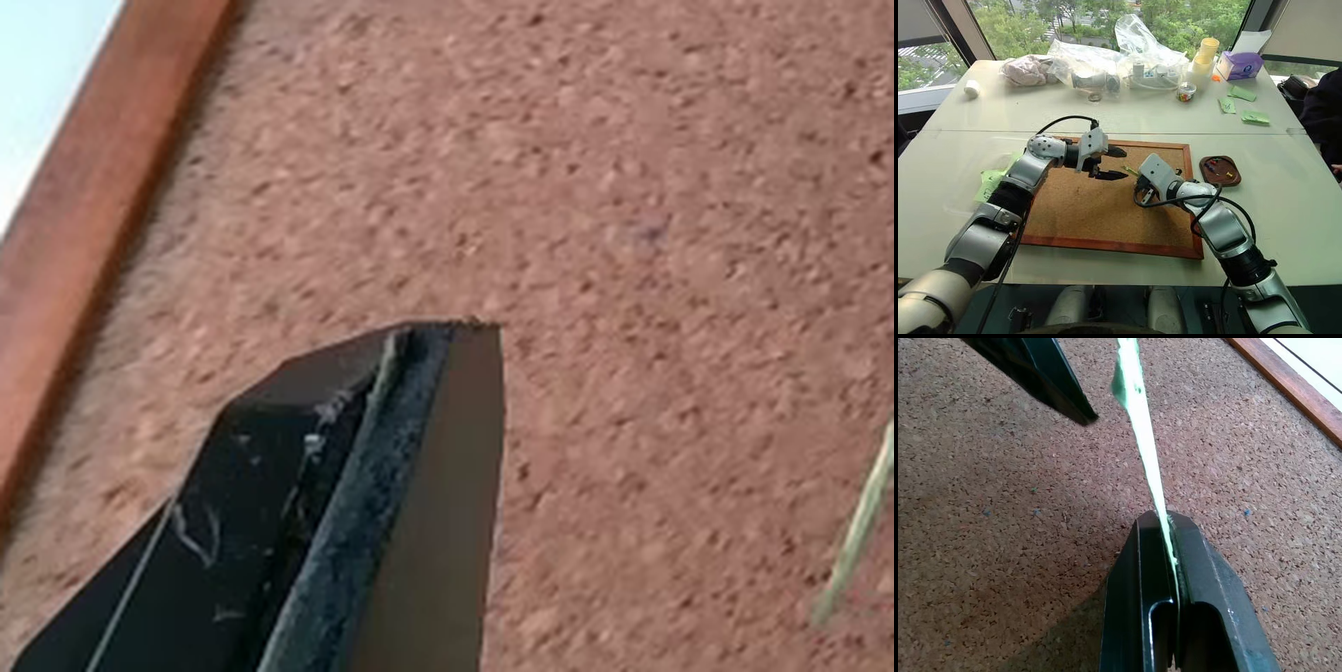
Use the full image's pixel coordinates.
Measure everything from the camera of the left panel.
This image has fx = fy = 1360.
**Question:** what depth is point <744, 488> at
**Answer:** 14.6 centimeters

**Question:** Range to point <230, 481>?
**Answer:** 7.6 centimeters

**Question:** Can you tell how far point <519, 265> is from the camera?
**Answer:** 17.1 centimeters

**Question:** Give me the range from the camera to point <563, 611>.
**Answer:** 14.5 centimeters

